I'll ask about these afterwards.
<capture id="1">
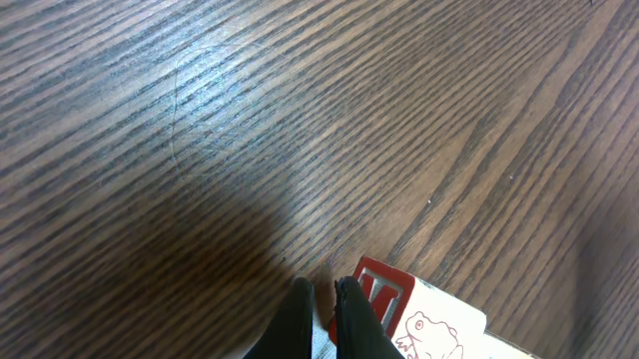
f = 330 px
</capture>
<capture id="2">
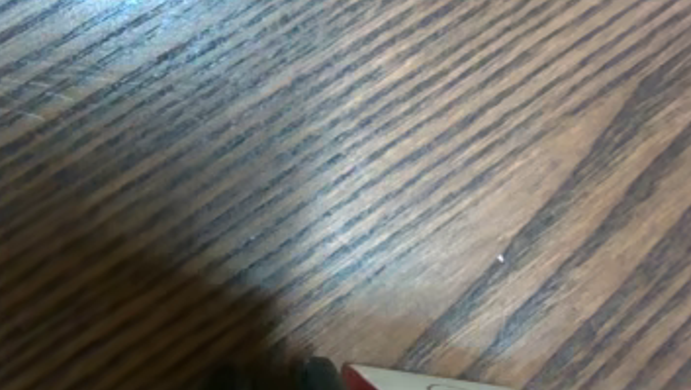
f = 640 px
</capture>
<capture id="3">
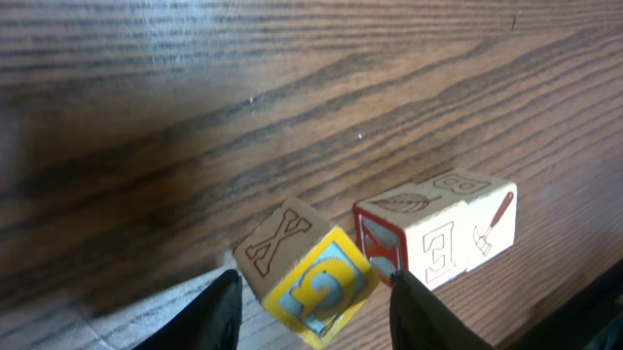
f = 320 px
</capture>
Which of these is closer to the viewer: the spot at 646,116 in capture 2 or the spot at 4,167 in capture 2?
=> the spot at 4,167 in capture 2
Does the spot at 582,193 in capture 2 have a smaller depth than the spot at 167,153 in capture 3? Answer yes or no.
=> no
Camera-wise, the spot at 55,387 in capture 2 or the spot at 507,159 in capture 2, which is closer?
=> the spot at 55,387 in capture 2
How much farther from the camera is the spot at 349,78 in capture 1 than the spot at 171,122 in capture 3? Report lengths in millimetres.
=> 23 millimetres
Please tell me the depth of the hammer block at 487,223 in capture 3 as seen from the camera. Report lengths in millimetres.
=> 123 millimetres
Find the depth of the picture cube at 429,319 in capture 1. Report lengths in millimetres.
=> 88 millimetres
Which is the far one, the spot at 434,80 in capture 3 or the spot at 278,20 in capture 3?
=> the spot at 434,80 in capture 3
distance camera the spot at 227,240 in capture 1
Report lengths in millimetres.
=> 99 millimetres
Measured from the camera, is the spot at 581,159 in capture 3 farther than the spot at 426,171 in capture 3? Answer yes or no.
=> yes
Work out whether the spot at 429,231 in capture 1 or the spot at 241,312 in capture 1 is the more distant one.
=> the spot at 429,231 in capture 1
